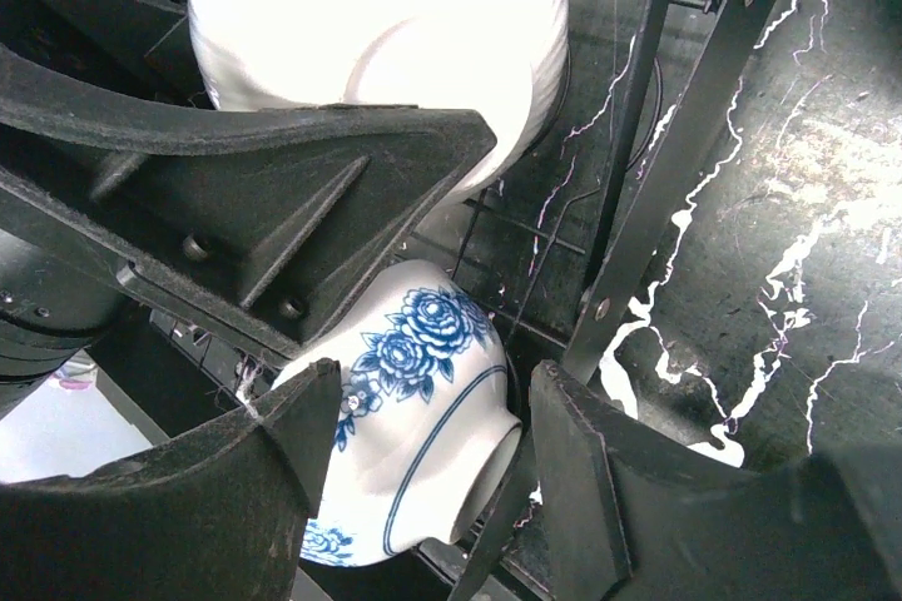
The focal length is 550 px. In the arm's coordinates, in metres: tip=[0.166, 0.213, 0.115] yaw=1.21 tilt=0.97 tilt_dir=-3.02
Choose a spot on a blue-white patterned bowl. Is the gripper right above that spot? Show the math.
Blue-white patterned bowl: pixel (427, 426)
Going straight down, the gripper lands at: (439, 368)
Offset right in the picture ≈ 0.000 m
Offset up in the picture ≈ -0.015 m
Picture right, in the arm's axes = (cos(yaw), sin(yaw)) = (cos(1.21), sin(1.21)) = (0.353, 0.936)
Picture up, in the arm's axes = (-sin(yaw), cos(yaw)) = (-0.936, 0.353)
Move = offset right × picture right + offset up × picture up = 0.000 × (0.353, 0.936) + (-0.015) × (-0.936, 0.353) = (0.014, -0.005) m
Goal = tip + move = (0.166, 0.213) + (0.014, -0.005) = (0.180, 0.208) m
Length of the move = √(0.014² + (-0.005)²) = 0.015 m
Lined up (within 0.02 m)? 0.015 < 0.02, so yes
